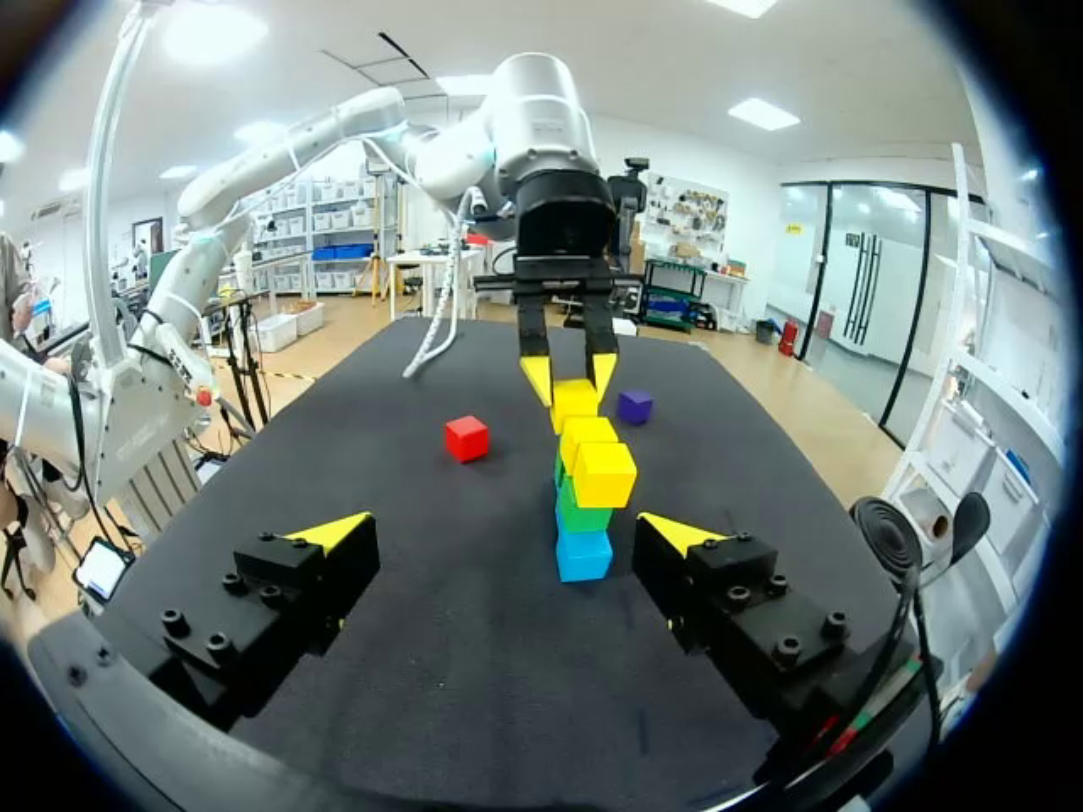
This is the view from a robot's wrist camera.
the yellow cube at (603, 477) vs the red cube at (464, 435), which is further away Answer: red cube
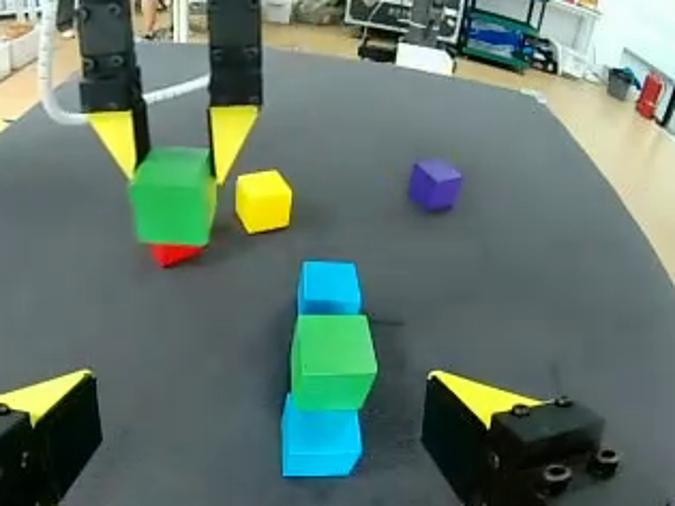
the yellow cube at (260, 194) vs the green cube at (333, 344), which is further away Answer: yellow cube
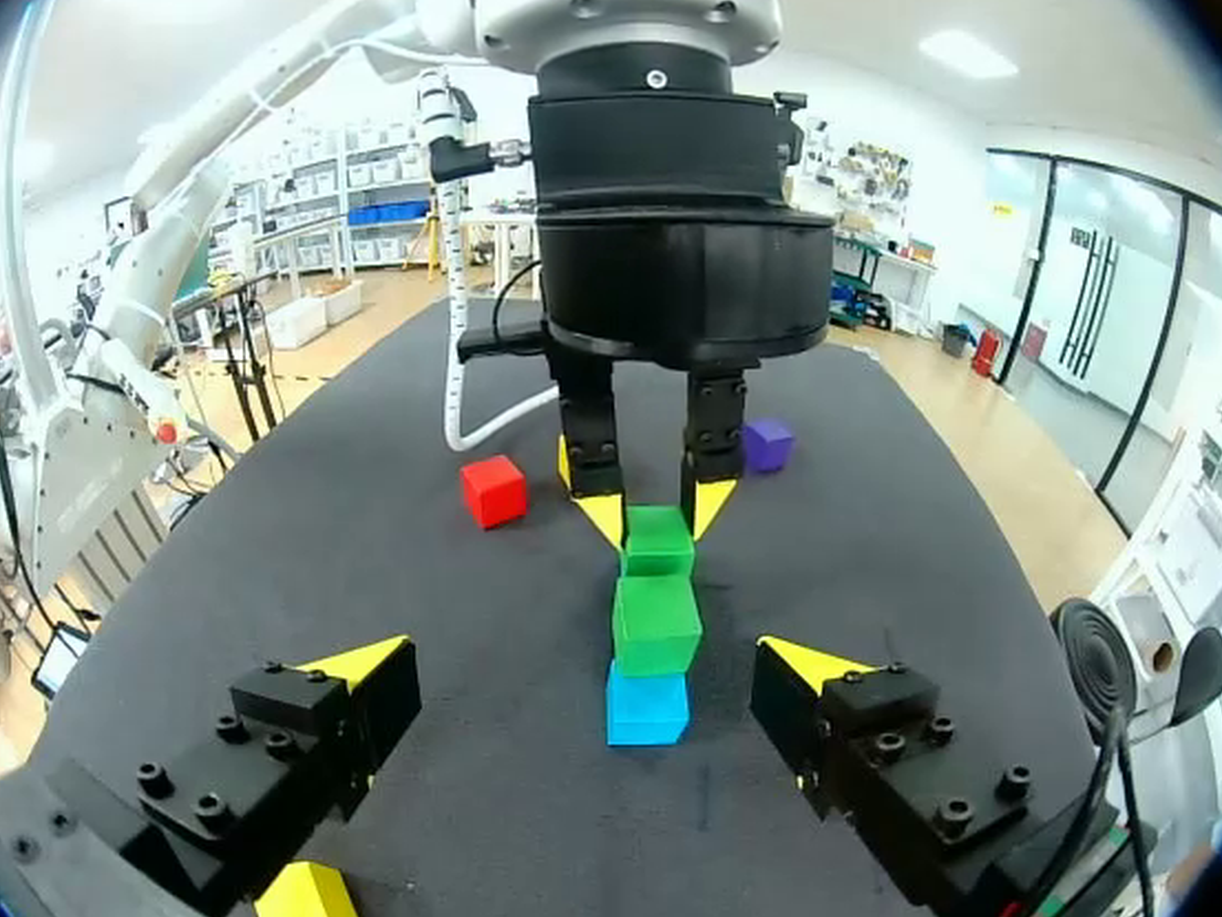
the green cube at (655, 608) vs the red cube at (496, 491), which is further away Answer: red cube
